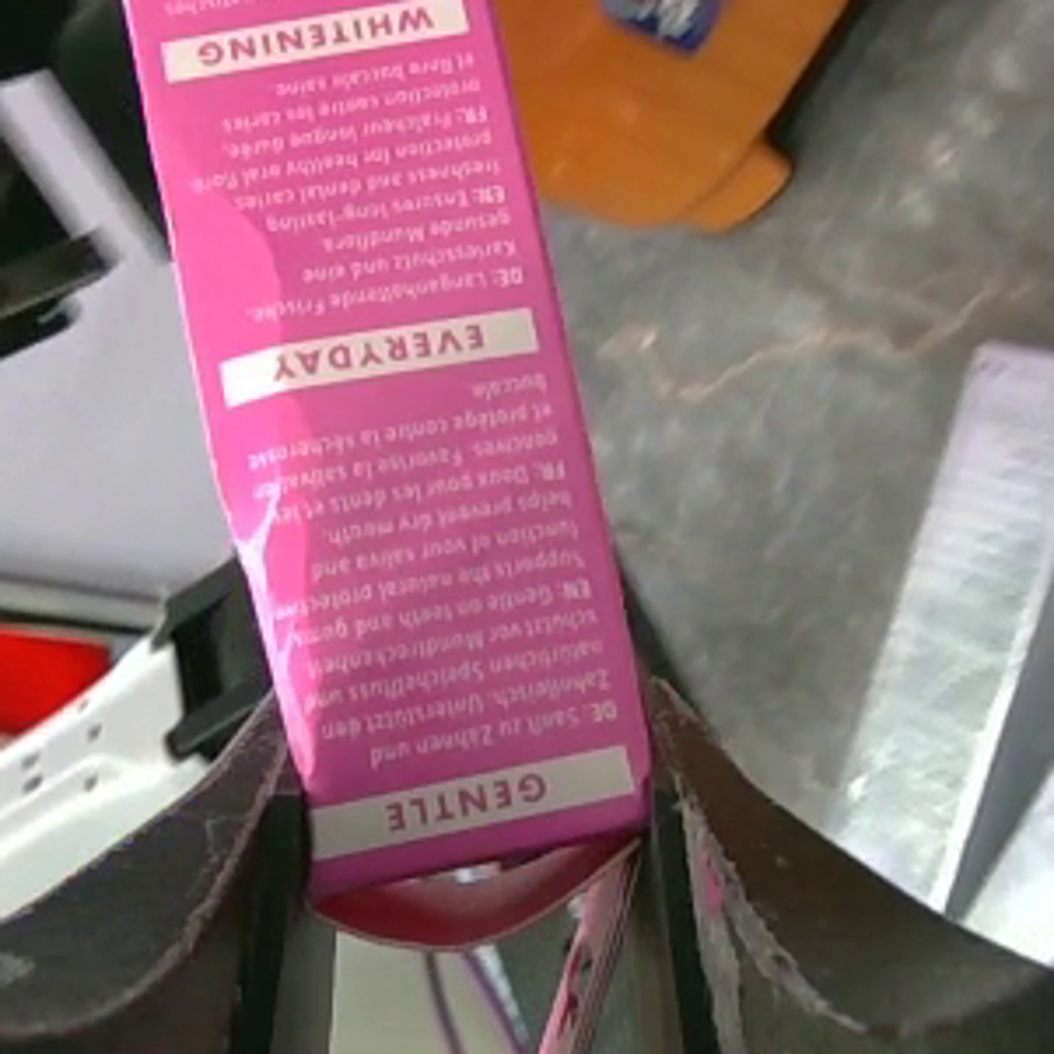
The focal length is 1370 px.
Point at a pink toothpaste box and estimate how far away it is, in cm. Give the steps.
Position in the image: (397, 442)
Opposite edges: (180, 290), (536, 213)
Size in pixels = √((536 - 180)² + (290 - 213)²) = 364 px
Physical size ≈ 3.1 cm
Depth = focal length × physical size / size in pixels = 1370 × 3.1 / 364 = 11.7 cm
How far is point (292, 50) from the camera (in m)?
0.118
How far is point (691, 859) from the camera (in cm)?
9.5
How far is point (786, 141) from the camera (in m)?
0.490
